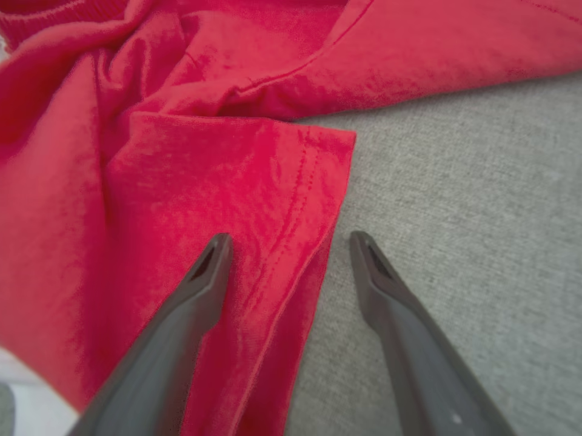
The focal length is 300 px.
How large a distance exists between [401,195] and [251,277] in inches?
2.35

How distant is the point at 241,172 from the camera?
11.3 centimetres

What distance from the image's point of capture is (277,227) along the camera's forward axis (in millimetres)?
104

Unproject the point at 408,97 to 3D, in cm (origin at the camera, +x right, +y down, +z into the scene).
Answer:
(4.6, -4.7, 11.9)

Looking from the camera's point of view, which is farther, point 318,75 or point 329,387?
point 318,75

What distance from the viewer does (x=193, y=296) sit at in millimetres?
78

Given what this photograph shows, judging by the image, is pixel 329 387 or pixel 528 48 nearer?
pixel 329 387

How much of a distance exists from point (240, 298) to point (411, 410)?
54 millimetres

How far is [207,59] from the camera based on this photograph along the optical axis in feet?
0.41

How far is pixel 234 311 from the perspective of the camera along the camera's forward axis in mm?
94

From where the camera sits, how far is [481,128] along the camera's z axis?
0.12m

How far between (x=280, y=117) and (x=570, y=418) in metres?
0.13

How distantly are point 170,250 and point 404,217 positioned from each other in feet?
0.27

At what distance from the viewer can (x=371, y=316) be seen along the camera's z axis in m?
0.09

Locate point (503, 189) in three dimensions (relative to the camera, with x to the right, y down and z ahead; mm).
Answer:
(74, -10, 106)

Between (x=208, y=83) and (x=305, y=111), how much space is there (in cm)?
3.9

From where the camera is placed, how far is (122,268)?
0.344 ft

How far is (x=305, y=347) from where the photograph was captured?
0.296ft

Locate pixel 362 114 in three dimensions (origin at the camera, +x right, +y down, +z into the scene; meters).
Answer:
(0.030, -0.044, 0.127)

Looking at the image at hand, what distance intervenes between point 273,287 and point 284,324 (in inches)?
0.45

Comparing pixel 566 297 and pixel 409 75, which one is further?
pixel 409 75
